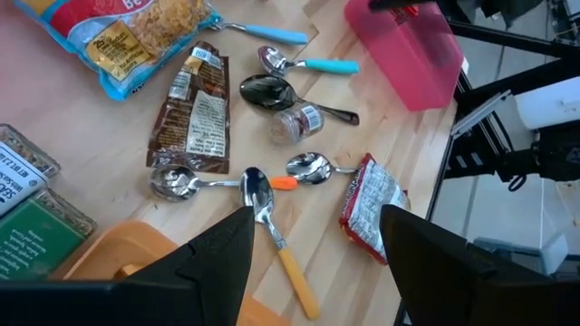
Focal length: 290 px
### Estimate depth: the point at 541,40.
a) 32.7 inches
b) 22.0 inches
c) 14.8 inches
b

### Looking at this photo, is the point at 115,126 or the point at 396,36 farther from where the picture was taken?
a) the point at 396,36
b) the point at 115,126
a

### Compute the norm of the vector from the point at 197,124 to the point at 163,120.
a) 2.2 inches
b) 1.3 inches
b

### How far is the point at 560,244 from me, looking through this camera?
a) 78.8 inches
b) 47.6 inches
b

